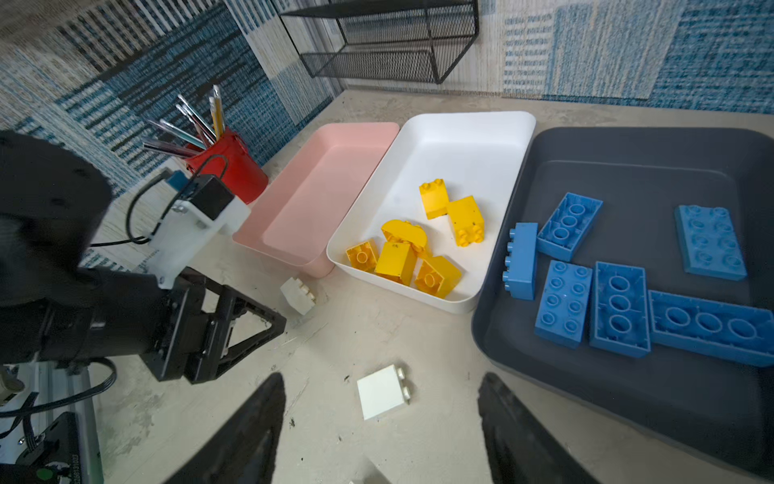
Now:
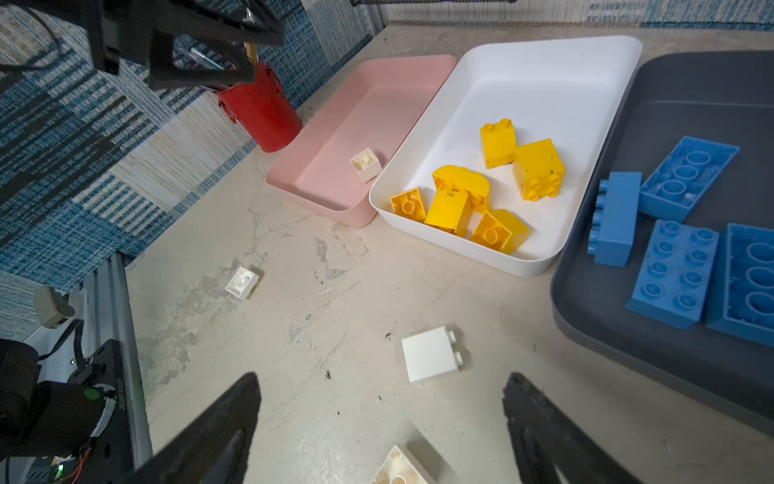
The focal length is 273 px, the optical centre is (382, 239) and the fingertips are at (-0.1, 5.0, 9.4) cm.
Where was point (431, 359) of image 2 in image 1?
[383, 396]
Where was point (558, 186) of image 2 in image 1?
[481, 233]
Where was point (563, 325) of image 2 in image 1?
[483, 355]
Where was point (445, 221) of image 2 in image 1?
[391, 270]
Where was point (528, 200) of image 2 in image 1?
[460, 246]
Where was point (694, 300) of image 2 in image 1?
[576, 325]
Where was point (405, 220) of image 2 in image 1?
[357, 270]
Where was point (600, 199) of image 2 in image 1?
[510, 245]
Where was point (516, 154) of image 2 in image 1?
[447, 208]
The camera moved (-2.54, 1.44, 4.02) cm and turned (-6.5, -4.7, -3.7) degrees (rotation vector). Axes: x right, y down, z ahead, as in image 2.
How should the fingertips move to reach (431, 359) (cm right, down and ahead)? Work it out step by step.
Match in image 1: (383, 396)
Lens distortion: small
With the camera's turn undone = (383, 396) rotated by (6.5, 4.7, 3.7) degrees = (396, 358)
Shift in x = 396 - 431 = -35 px
Pixels from centre = 396 - 382 = 14 px
Depth = (focal length × move right - pixels from centre × move ahead) / shift = (273 × (-2.54) - 14 × 4.02) / (-35) = (-693.42 - 56.28) / (-35) = -749.7 / (-35) = 21.4 cm
Right of the camera ≈ 3.8 cm
Down from the camera ≈ 8.8 cm
From the fingertips = (right, down, depth) - fingertips = (3.8, 8.8, 21.4) - (-0.1, 5.0, 9.4) = (3.9, 3.8, 12.0) cm
Would the fingertips close on that exact spot? no
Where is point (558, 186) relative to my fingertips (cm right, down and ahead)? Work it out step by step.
Match in image 1: (481, 233)
Lens distortion: small
With the camera's turn undone = (481, 233) rotated by (6.5, 4.7, 3.7) degrees = (509, 209)
Shift in x = 509 - 558 = -49 px
Pixels from centre = 509 - 382 = 127 px
Depth = (focal length × move right - pixels from centre × move ahead) / shift = (273 × (-2.54) - 127 × 4.02) / (-49) = (-693.42 - 510.54) / (-49) = -1203.96 / (-49) = 24.6 cm
Right of the camera ≈ 15.9 cm
Down from the camera ≈ -4.5 cm
From the fingertips = (right, down, depth) - fingertips = (15.9, -4.5, 24.6) - (-0.1, 5.0, 9.4) = (16.0, -9.5, 15.2) cm
Would the fingertips close on that exact spot? no
